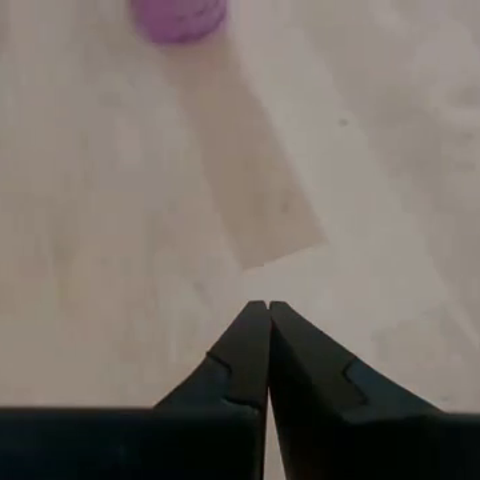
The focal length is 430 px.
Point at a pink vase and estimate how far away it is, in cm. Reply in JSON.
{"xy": [175, 20], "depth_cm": 27.8}
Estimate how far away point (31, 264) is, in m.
0.23
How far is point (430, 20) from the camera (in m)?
0.28
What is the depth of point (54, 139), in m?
0.26
